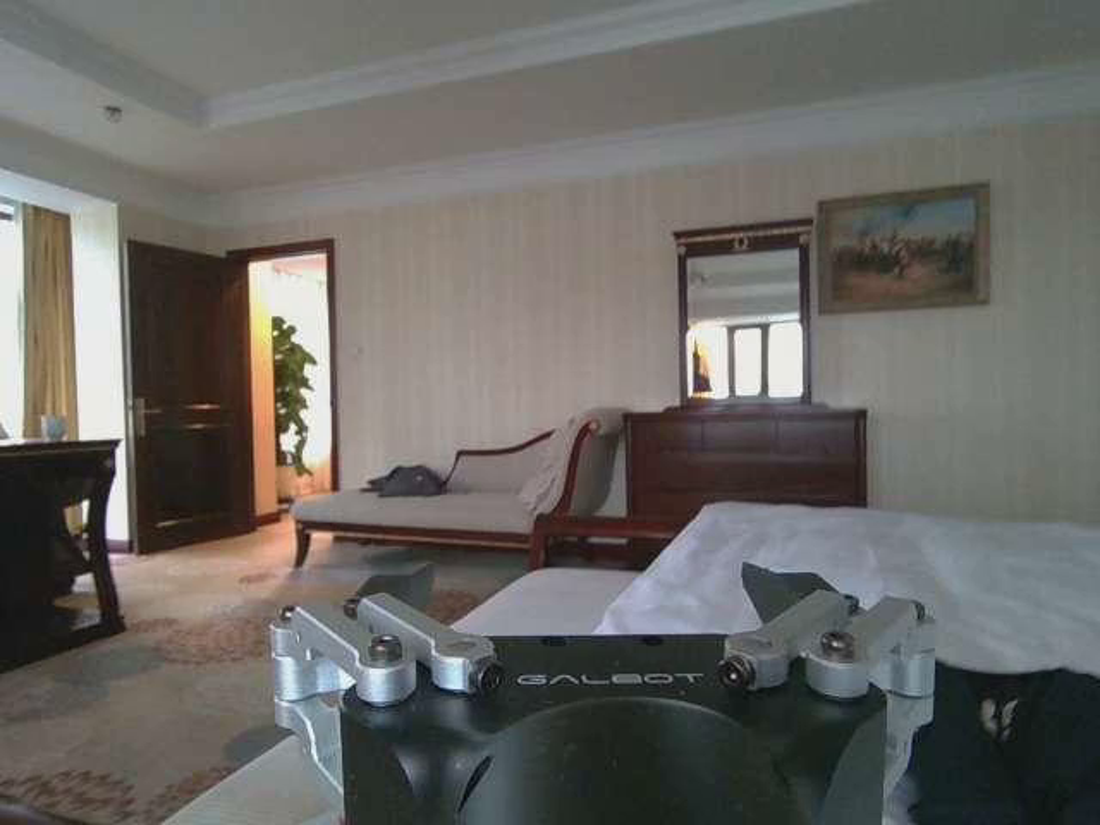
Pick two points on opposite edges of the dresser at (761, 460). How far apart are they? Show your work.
Physical size ~ 113.2 cm
Edge pixels: (628, 464), (865, 457)
Size in pixels = sqrt((865 - 628)**2 + (464 - 457)**2) = 237 px
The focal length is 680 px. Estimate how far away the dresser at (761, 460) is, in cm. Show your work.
Depth = focal length * physical size / size in pixels = 680 * 113.2 / 237 = 324.8 cm
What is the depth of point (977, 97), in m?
3.361
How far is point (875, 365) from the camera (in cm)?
355.2
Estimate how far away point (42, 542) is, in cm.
274.7
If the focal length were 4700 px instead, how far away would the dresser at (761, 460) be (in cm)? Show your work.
Depth = focal length * physical size / size in pixels = 4700 * 113.2 / 237 = 2244.9 cm
